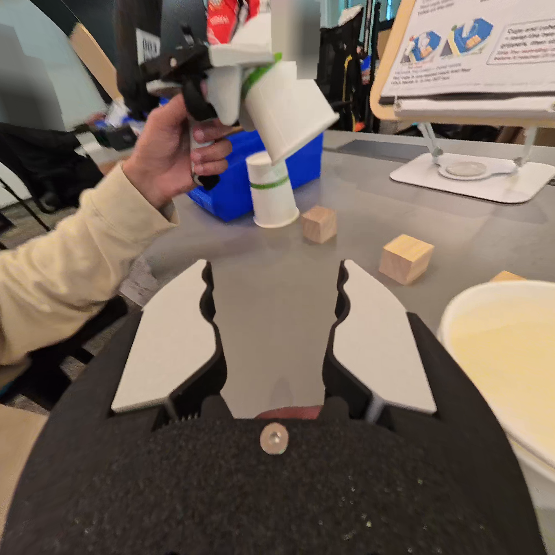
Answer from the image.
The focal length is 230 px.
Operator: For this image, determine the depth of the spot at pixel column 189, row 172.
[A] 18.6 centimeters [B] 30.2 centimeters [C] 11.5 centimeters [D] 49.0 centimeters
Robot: [B]
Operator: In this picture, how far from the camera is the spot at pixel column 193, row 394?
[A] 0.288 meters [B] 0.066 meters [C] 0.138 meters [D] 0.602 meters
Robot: [B]
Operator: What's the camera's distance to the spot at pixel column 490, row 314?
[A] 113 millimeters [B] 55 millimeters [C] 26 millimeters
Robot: [A]
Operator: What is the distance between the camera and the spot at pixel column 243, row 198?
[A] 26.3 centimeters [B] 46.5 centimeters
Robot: [B]
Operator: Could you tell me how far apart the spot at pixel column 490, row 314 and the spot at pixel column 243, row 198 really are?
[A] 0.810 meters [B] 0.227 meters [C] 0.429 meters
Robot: [C]
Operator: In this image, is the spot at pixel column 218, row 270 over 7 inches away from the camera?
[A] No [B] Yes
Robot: [B]
